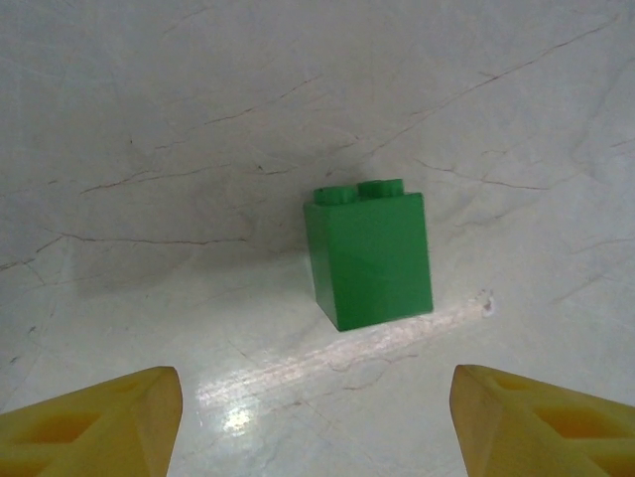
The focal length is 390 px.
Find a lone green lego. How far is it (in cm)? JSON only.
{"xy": [368, 255], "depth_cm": 11.6}
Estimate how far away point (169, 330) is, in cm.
13.8
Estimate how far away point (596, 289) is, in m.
0.174
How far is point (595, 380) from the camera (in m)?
0.181
